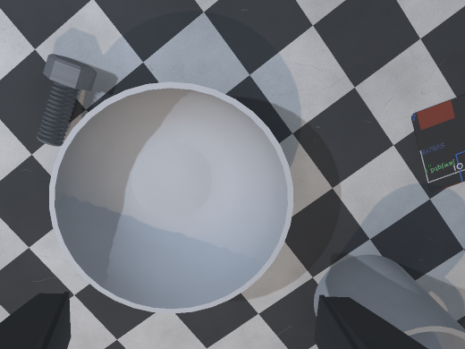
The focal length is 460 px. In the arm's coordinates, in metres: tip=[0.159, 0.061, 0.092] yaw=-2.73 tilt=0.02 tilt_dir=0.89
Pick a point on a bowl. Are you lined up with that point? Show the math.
Bowl: pixel (171, 198)
Going straight down, the gripper lands at: (184, 171)
Error right in the image ≈ -0.008 m
Error up in the image ≈ -0.017 m
Image right, in the arm's axes = (cos(yaw), sin(yaw)) = (cos(-2.73), sin(-2.73)) = (-0.916, -0.400)
Image up, in the arm's axes = (-sin(yaw), cos(yaw)) = (0.400, -0.916)
Move = error right × image right + error up × image up = -0.008 × (-0.916, -0.400) + (-0.017) × (0.400, -0.916) = (0.001, 0.019) m
New position = tip + move = (0.159, 0.061) + (0.001, 0.019) = (0.160, 0.080) m
Distance to move = √(0.001² + 0.019²) = 0.019 m
Lined up (within 0.02 m)? 0.019 < 0.02, so yes
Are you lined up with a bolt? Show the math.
Bolt: pixel (63, 96)
Going straight down, the gripper lands at: (184, 171)
Error right in the image ≈ -0.069 m
Error up in the image ≈ 0.047 m
Image right, in the arm's axes = (cos(yaw), sin(yaw)) = (cos(-2.73), sin(-2.73)) = (-0.916, -0.400)
Image up, in the arm's axes = (-sin(yaw), cos(yaw)) = (0.400, -0.916)
Move = error right × image right + error up × image up = -0.069 × (-0.916, -0.400) + 0.047 × (0.400, -0.916) = (0.082, -0.015) m
New position = tip + move = (0.159, 0.061) + (0.082, -0.015) = (0.241, 0.046) m
Distance to move = √(0.082² + (-0.015)²) = 0.083 m
Lined up (within 0.02 m)? 0.083 ≥ 0.02, so no
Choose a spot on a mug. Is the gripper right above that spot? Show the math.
Mug: pixel (405, 310)
Going straight down, the gripper lands at: (184, 171)
Error right in the image ≈ 0.117 m
Error up in the image ≈ -0.057 m
Image right, in the arm's axes = (cos(yaw), sin(yaw)) = (cos(-2.73), sin(-2.73)) = (-0.916, -0.400)
Image up, in the arm's axes = (-sin(yaw), cos(yaw)) = (0.400, -0.916)
Move = error right × image right + error up × image up = 0.117 × (-0.916, -0.400) + (-0.057) × (0.400, -0.916) = (-0.130, 0.005) m
New position = tip + move = (0.159, 0.061) + (-0.130, 0.005) = (0.029, 0.066) m
Distance to move = √((-0.130)² + 0.005²) = 0.130 m
Lined up (within 0.02 m)? 0.130 ≥ 0.02, so no
